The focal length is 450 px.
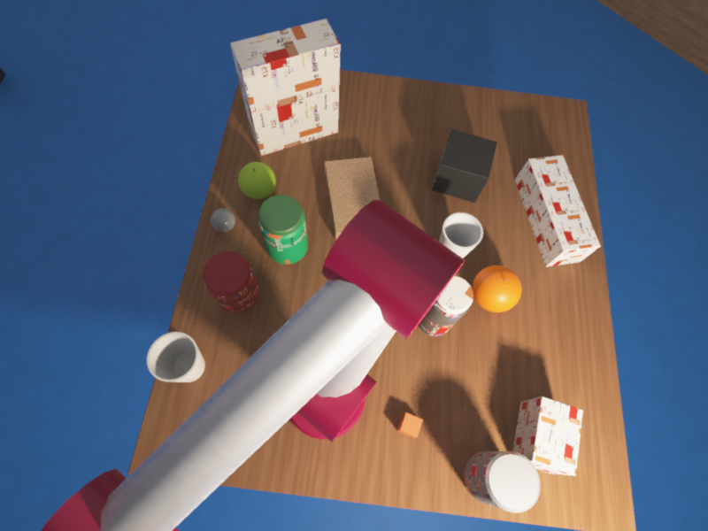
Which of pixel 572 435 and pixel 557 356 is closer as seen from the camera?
pixel 572 435

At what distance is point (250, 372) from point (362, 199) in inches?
18.86

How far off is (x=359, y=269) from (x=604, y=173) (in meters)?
1.96

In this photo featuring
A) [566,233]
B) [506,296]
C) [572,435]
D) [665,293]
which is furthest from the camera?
[665,293]

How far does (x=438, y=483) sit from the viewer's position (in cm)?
68.9

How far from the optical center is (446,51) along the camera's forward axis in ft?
7.29

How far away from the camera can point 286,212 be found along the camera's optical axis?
0.71 metres

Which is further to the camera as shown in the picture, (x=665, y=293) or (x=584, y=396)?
(x=665, y=293)

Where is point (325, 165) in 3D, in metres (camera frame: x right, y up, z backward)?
(-0.056, 0.193, -0.869)

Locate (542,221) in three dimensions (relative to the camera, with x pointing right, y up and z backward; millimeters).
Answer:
(349, 81, -829)

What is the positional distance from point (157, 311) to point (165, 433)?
1.04 m

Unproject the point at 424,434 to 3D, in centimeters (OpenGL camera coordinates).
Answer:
(11.2, -26.9, -71.6)

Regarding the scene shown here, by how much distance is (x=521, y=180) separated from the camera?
885 mm

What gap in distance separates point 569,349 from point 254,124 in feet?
2.26

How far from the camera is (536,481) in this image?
59.6cm

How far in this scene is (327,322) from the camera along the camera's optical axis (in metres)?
0.42

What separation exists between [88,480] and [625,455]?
1.50m

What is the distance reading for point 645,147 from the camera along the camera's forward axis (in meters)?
2.05

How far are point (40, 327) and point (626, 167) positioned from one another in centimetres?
245.5

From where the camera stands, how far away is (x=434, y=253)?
0.41 metres

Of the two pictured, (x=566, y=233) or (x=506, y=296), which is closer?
(x=506, y=296)

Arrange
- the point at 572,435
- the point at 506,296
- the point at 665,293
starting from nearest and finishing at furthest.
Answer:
1. the point at 572,435
2. the point at 506,296
3. the point at 665,293

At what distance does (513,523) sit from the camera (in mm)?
1434
